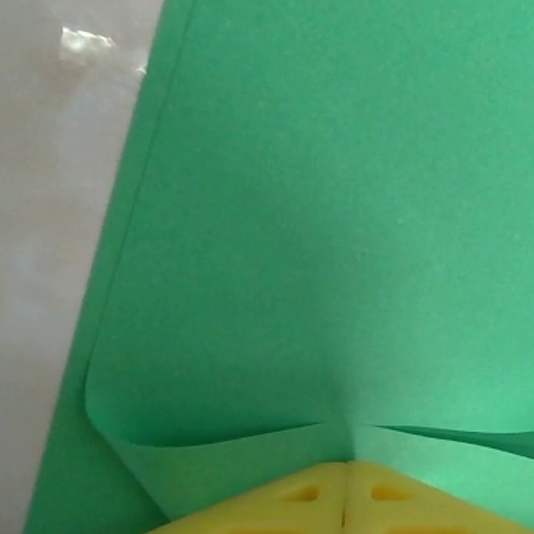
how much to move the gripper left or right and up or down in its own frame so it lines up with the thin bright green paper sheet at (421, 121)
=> 0.9 cm to the right; 5.6 cm up
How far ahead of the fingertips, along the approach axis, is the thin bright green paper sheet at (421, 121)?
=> about 0.5 cm
